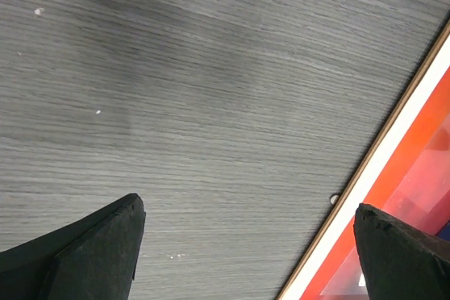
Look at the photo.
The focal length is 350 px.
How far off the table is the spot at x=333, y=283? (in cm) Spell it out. Zero centimetres
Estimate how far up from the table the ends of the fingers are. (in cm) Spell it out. Five centimetres
